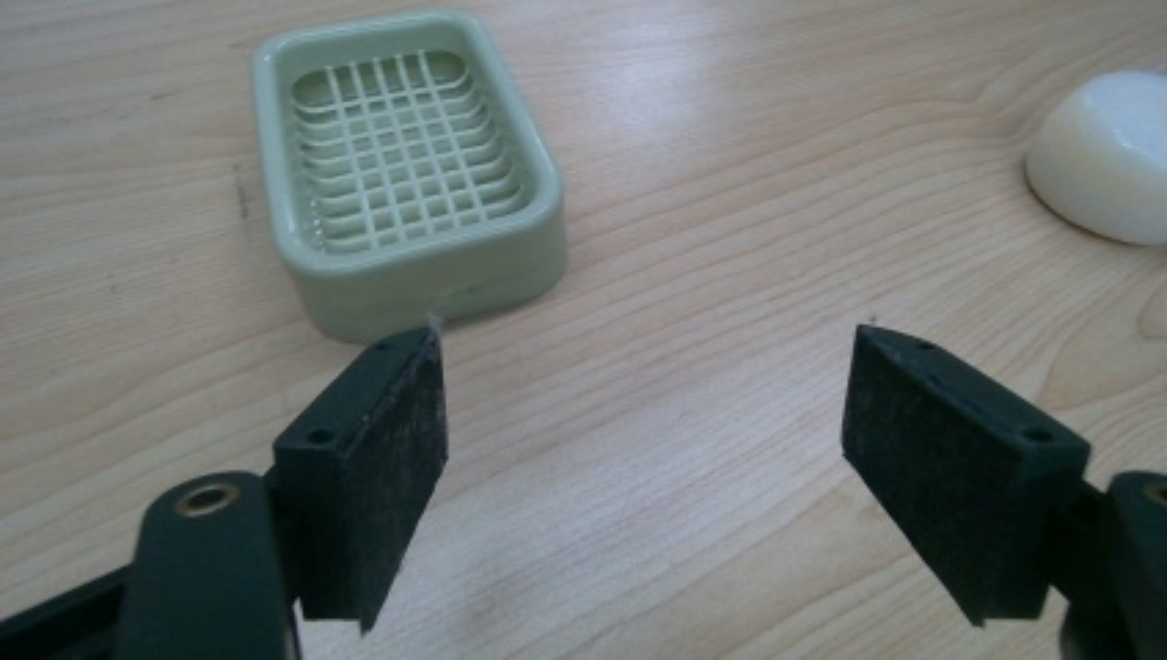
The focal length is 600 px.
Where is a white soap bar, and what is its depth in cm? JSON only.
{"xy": [1096, 160], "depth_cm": 20.9}
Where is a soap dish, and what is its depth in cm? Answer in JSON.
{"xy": [411, 174], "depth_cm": 19.9}
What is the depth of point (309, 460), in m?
0.07
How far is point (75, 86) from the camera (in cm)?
24.1
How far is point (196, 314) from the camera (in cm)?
18.7
